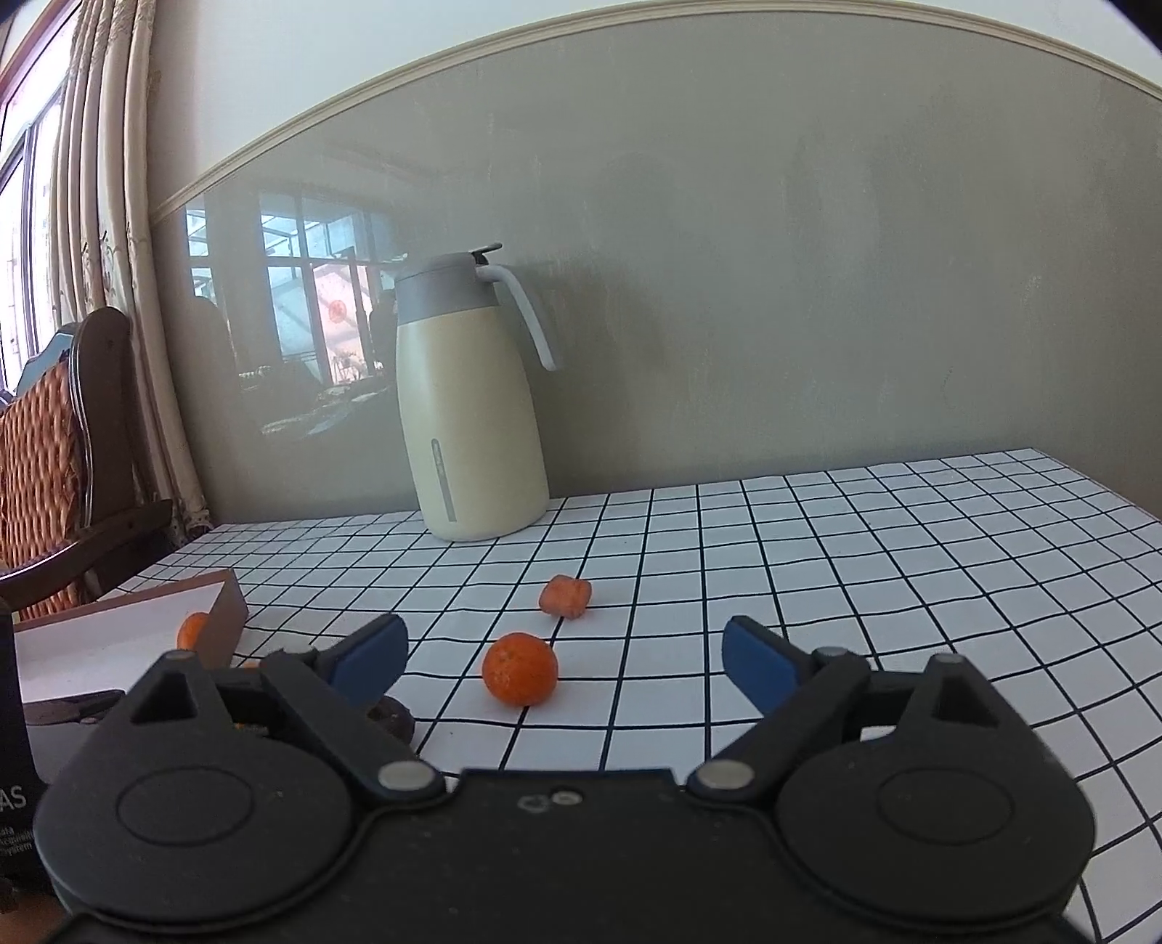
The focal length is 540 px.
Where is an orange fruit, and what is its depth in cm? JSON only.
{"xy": [518, 670], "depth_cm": 25.9}
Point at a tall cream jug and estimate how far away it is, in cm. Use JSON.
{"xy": [465, 404], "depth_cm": 47.5}
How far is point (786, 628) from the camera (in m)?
0.292
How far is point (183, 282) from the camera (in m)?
0.655
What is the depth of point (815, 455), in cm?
54.9
